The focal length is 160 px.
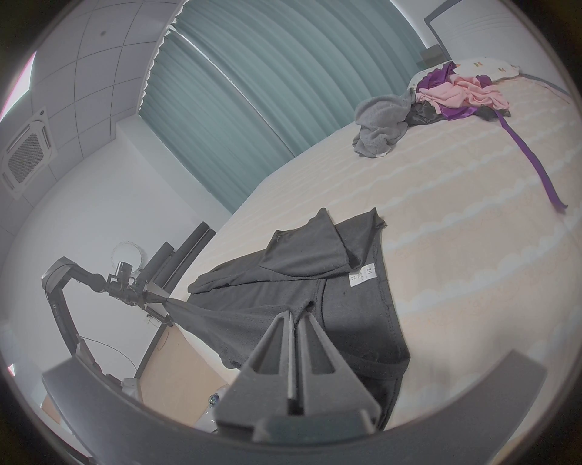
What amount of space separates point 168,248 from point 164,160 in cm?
139.9

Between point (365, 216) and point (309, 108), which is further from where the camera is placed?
point (309, 108)

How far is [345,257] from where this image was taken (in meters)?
0.17

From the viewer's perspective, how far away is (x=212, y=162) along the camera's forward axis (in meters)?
2.05

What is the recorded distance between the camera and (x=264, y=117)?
1430mm

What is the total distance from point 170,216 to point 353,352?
267.0 cm

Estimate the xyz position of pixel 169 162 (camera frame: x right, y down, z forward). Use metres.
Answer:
(-1.945, -1.123, 2.009)

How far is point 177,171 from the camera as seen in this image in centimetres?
209.3

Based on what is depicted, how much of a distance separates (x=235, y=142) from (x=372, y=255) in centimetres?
210.8

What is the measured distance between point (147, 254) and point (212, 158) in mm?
1642

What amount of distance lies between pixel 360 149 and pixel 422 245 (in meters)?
0.33

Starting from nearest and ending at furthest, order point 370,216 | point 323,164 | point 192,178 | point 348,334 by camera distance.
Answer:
point 348,334, point 370,216, point 323,164, point 192,178

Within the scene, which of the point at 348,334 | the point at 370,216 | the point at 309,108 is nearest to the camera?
the point at 348,334

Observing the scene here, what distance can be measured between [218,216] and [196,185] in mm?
649

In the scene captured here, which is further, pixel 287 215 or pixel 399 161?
pixel 287 215

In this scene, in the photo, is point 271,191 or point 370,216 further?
point 271,191

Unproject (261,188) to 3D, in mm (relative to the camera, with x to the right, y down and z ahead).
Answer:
(-224, -338, 1186)

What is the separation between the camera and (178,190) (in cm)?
209.9

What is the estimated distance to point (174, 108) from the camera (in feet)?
4.93

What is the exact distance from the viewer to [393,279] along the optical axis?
0.14m

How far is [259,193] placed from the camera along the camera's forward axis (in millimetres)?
1076

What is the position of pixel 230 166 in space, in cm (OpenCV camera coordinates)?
(-85.1, -92.0, 203.6)

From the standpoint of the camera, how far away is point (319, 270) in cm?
18.7
